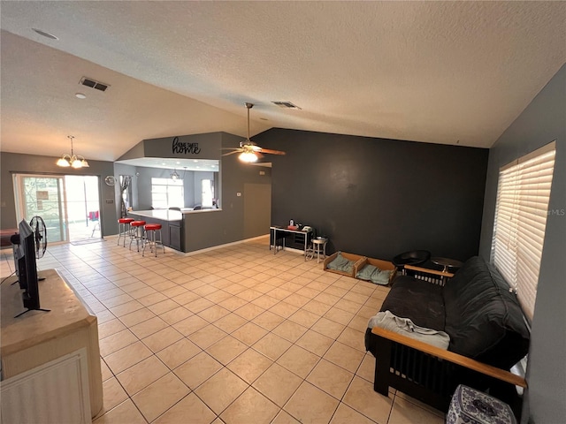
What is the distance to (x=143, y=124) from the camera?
16.4 ft

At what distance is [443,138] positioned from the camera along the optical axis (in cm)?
358

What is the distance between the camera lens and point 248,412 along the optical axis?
1751 mm

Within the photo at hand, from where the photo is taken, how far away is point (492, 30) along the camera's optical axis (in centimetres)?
107

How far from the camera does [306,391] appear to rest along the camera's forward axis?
1941 millimetres

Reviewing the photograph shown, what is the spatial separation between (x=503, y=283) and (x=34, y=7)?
4.38 m

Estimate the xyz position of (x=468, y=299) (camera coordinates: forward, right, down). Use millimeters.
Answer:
(2215, 1780, 837)

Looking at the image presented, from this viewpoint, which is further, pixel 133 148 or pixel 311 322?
pixel 133 148

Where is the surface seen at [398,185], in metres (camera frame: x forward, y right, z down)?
(4.57, 2.29, -0.52)

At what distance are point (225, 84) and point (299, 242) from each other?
415 centimetres

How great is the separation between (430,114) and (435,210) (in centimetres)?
243

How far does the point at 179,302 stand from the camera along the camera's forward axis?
3.35 m

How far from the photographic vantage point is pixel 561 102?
4.39 feet

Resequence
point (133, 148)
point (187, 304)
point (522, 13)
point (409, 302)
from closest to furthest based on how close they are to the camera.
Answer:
point (522, 13)
point (409, 302)
point (187, 304)
point (133, 148)

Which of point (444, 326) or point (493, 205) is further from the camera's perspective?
point (493, 205)

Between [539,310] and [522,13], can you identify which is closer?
[522,13]

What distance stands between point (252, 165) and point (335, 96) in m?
4.82

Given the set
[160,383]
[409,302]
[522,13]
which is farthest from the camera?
[409,302]

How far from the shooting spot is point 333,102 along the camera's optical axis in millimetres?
2615

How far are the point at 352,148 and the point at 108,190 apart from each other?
750cm

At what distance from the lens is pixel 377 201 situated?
483cm

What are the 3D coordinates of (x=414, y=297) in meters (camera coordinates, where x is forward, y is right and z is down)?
(2.81, 1.60, 1.04)

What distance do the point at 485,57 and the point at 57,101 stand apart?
5.27 meters
